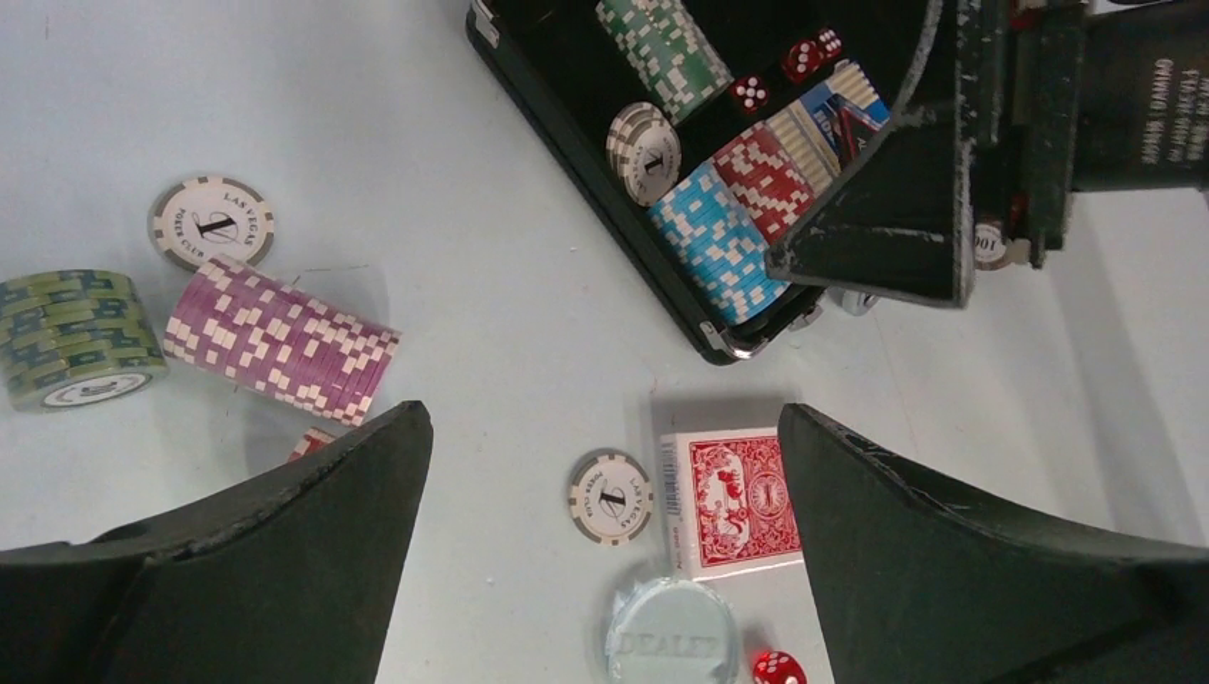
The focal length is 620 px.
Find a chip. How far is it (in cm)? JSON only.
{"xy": [610, 499], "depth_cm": 27.5}
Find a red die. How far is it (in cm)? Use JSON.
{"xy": [749, 89], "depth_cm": 32.4}
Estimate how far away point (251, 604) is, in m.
0.08
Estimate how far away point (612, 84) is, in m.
0.30
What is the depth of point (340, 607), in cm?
10.0
